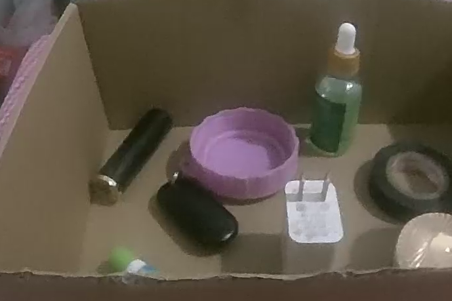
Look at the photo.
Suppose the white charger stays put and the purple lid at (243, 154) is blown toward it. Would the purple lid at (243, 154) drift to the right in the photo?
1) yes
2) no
1)

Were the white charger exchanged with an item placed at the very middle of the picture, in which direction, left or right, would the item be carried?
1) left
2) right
2)

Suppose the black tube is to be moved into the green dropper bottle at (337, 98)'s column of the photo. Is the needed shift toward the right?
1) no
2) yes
2)

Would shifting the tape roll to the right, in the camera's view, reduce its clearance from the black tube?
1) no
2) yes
1)

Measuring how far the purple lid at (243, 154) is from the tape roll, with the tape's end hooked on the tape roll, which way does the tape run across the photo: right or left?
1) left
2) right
1)

